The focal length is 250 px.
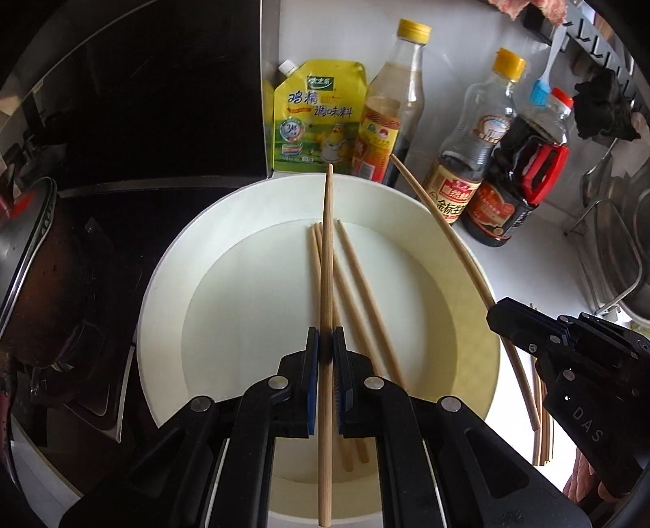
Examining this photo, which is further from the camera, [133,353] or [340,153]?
[340,153]

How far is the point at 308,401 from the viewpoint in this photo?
0.239 feet

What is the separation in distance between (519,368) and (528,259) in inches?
13.13

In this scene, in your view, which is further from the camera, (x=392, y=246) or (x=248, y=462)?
(x=392, y=246)

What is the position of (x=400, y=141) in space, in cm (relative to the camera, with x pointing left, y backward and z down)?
(-8.2, -23.7, -14.1)

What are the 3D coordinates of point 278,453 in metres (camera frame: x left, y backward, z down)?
(0.037, -0.155, 0.143)

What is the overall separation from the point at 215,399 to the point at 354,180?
0.24 m

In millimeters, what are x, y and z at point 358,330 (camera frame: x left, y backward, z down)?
(-29, -213, 52)

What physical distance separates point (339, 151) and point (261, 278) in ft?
0.70

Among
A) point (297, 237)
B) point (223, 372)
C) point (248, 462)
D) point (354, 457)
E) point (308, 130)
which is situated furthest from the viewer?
point (308, 130)

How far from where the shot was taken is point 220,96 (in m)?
0.22

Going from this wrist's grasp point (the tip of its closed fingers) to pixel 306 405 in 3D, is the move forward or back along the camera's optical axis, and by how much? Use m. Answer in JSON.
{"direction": "back", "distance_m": 0.060}

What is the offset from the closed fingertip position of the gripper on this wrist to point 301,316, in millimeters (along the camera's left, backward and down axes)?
(21, -87, 5)

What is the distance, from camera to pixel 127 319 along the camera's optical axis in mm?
213

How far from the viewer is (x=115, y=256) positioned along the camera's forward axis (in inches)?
9.87

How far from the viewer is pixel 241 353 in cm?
19.5

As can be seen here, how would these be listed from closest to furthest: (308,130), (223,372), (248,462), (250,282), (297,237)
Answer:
(248,462) < (223,372) < (250,282) < (297,237) < (308,130)

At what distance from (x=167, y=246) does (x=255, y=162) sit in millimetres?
161

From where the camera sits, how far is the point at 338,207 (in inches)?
10.31

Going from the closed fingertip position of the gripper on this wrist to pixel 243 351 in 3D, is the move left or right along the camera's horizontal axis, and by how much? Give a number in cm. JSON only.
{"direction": "left", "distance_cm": 6.9}

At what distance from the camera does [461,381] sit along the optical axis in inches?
7.37

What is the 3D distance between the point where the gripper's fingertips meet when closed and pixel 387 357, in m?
0.10

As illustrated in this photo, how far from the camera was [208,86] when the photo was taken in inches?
8.03

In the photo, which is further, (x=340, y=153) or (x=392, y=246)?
(x=340, y=153)

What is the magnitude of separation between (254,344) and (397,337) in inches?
5.00

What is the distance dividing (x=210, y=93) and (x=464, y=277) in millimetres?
341

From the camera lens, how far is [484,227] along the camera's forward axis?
0.30 m
